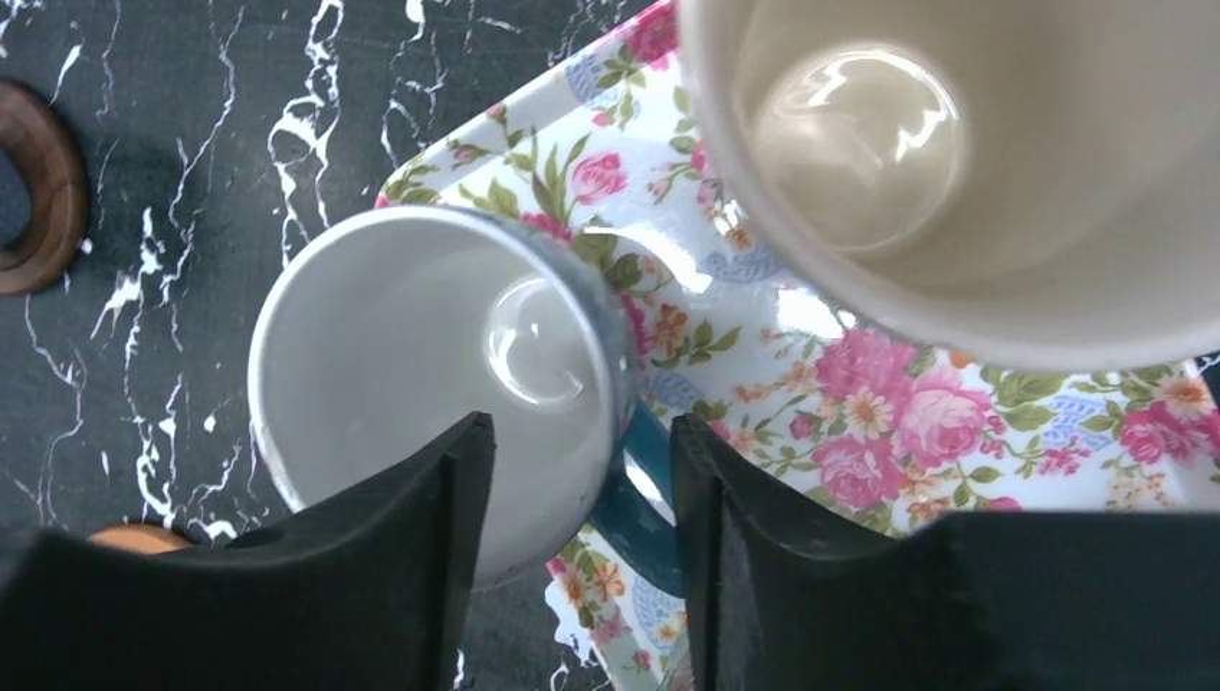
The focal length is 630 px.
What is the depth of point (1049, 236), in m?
0.125
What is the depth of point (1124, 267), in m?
0.094
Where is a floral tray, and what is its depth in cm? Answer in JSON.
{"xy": [908, 432], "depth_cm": 21.1}
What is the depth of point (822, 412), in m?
0.215
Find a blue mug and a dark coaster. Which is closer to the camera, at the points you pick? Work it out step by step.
Blue mug: pixel (438, 315), depth ≈ 17.8 cm
Dark coaster: pixel (36, 143), depth ≈ 24.9 cm
Compare the depths: 17.8 < 24.9
Answer: blue mug
